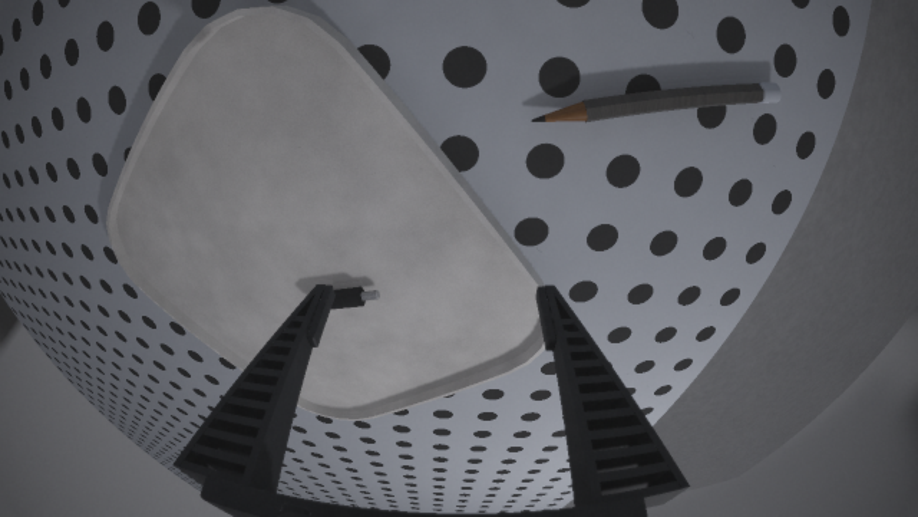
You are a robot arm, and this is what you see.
Operator: you're the gripper. is the tray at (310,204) less than 2 inches from your fingertips? Yes or no?
Robot: no
Operator: Need to know: does aligning with point (624,183) require a leftward move of the jaws? Yes or no?
Robot: no
Operator: Relative to my gripper, is the pencil on the left or the right?
Robot: right
Operator: From the wrist camera view, how far is the plug from the fingertips? In inches, please. Round it. Just the number.
Robot: 4
Operator: I want to know the distance between the gripper fingertips and point (151,160). In inches, please. Round it. Just the number.
Robot: 8
Operator: Point (519,148): nearer than 7.1 inches to the end effector's fingertips? Yes or no?
Robot: yes
